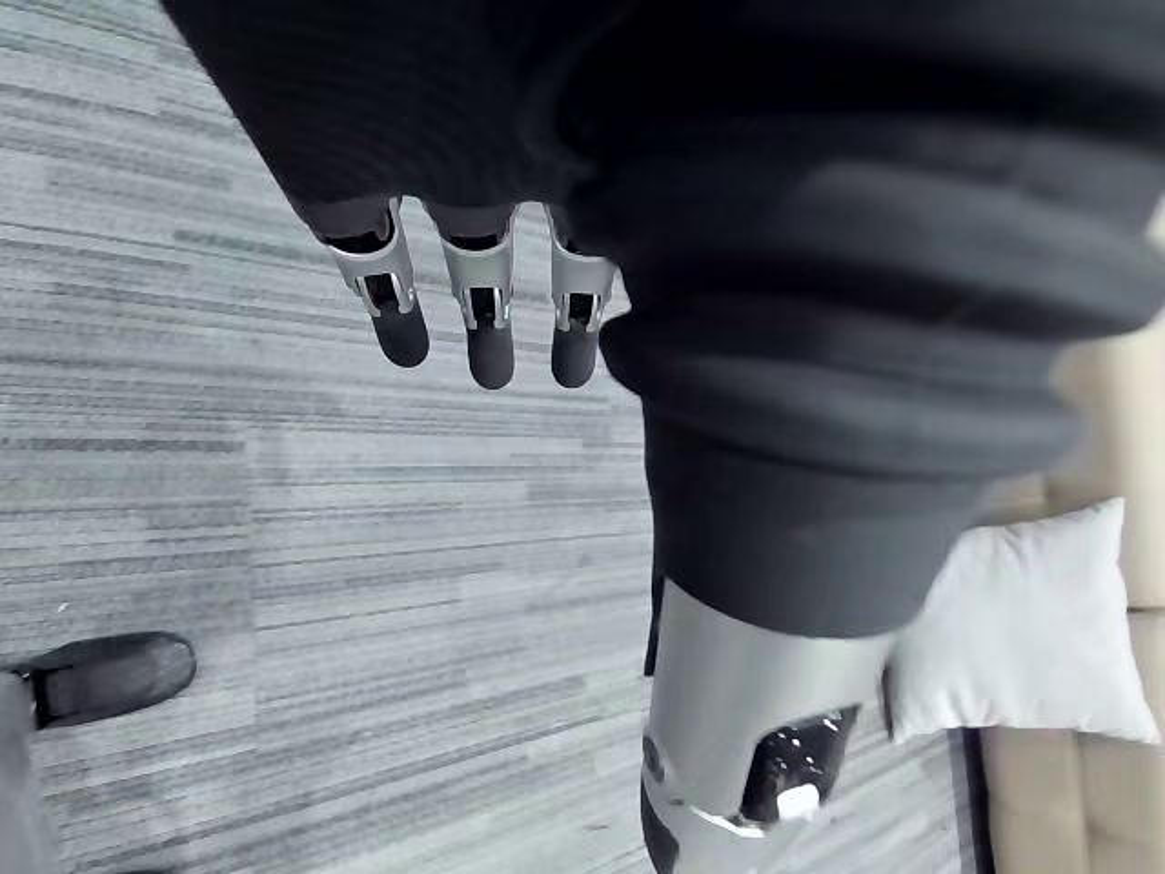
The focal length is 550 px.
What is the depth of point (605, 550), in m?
0.756
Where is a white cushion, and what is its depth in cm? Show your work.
Pixel: (1029, 625)
Opposite edges: (991, 527), (1022, 728)
Span in the image = sqrt((1022 - 991)^2 + (728 - 527)^2) = 203 px
Physical span ≈ 40.0 cm
Depth = focal length * physical span / span in the image = 550 * 40.0 / 203 = 108.4 cm
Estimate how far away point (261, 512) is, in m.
0.545
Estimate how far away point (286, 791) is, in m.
0.537
